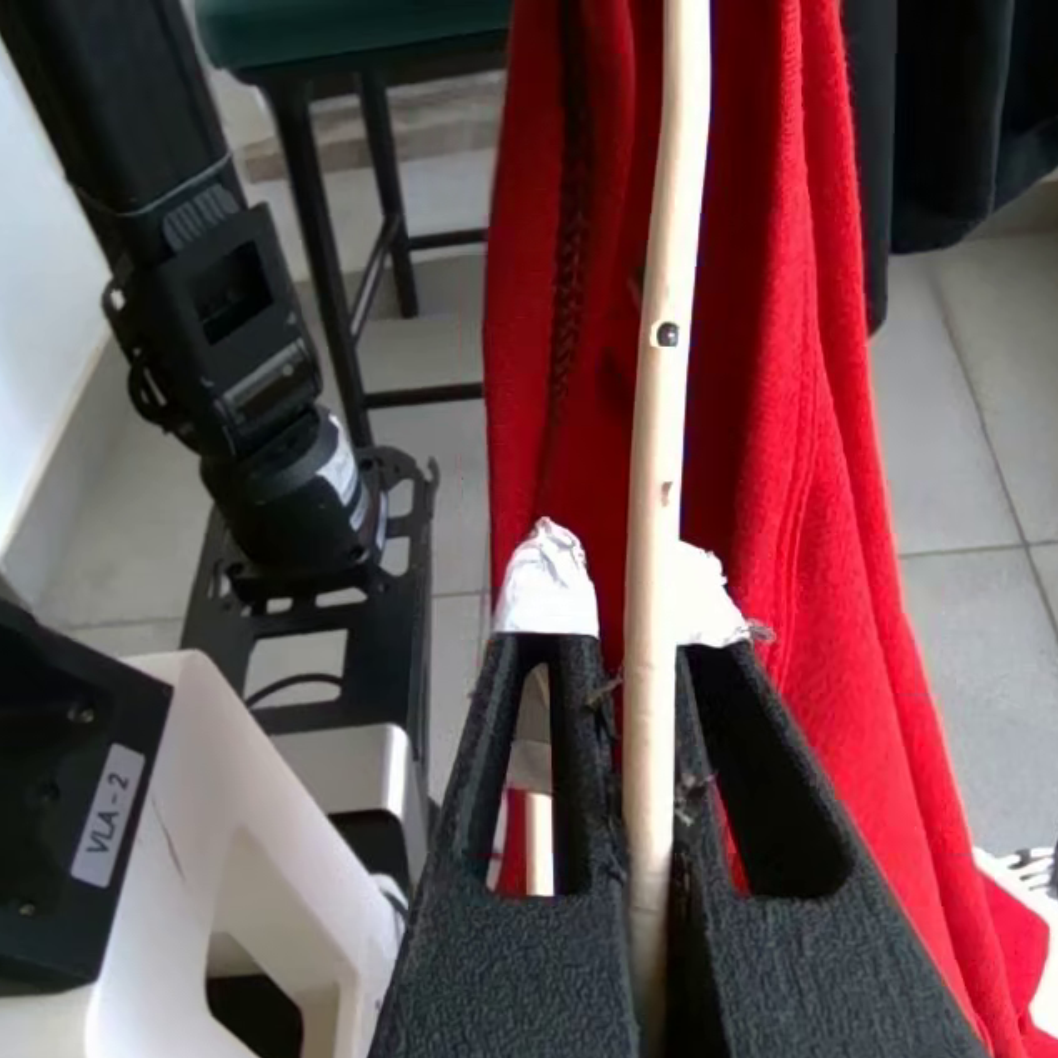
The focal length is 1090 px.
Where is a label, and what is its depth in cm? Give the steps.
Position in the image: (104, 835)
Endpoints: (87, 884), (129, 751)
Span in the image = √((129 − 87)² + (884 − 751)²) = 139 px
Real span ≈ 3.8 cm
Depth = focal length × real span ÷ span in the image = 1090 × 3.8 ÷ 139 = 29.8 cm
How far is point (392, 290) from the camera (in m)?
1.669
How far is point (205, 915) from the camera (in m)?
0.323
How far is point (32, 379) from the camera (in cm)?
141.6
